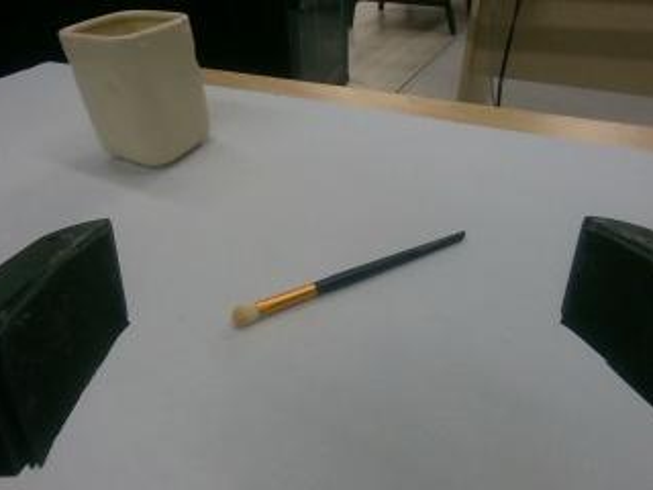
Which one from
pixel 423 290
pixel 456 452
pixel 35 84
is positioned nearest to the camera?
pixel 456 452

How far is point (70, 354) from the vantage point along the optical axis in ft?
0.224

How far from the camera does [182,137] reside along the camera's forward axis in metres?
0.376

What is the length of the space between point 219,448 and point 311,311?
8.6 cm

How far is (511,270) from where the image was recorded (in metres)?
0.265

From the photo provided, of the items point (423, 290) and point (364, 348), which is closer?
point (364, 348)

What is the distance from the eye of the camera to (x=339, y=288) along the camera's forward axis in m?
0.260

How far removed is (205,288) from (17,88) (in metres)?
0.505

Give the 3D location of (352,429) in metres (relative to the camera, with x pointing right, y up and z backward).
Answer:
(0.011, -0.080, -0.192)

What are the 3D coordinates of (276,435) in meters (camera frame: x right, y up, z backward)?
(-0.022, -0.083, -0.192)

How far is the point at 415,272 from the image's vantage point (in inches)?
10.58

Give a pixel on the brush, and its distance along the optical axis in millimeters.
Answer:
(349,278), 262 millimeters

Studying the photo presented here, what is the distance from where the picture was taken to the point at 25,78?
1.948 feet

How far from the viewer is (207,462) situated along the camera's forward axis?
7.22 inches

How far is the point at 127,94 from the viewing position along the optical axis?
33.1 centimetres

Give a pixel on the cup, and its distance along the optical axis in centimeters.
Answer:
(139, 84), 32.8 centimeters

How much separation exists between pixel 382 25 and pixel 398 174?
3.384 metres

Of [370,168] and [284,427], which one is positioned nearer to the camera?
[284,427]

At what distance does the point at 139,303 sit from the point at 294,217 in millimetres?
119
